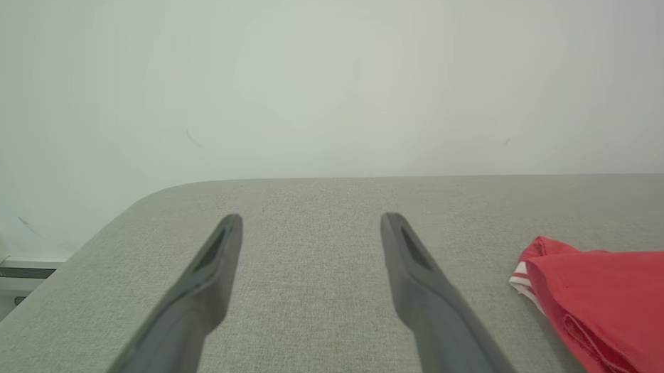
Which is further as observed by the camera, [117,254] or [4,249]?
[4,249]

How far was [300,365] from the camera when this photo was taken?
224mm

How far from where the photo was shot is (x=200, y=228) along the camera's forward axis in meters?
0.385

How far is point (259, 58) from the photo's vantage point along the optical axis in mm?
615

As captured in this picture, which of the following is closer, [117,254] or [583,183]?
[117,254]

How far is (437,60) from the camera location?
0.608 m

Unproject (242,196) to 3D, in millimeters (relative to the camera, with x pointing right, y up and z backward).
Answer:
(-121, -14, -462)

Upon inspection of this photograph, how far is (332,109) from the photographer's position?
646mm

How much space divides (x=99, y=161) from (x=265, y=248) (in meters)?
0.573

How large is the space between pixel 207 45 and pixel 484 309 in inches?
23.24

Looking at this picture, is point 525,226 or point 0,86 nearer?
point 525,226

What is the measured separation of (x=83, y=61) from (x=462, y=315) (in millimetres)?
786

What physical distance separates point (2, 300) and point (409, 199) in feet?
3.373

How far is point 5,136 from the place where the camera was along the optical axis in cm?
68.7

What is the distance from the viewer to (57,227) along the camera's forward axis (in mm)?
772

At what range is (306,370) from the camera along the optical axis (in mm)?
220

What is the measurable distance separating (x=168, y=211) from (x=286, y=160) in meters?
0.288

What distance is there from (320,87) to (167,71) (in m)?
0.284

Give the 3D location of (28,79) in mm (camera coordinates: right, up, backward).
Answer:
(-597, 213, -640)

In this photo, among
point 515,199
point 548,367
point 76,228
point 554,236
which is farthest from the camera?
point 76,228

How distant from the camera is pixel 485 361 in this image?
0.066 m

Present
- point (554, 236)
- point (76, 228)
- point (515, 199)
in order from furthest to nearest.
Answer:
point (76, 228) → point (515, 199) → point (554, 236)

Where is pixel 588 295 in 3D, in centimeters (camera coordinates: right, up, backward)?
(17.5, -7.5, -23.7)
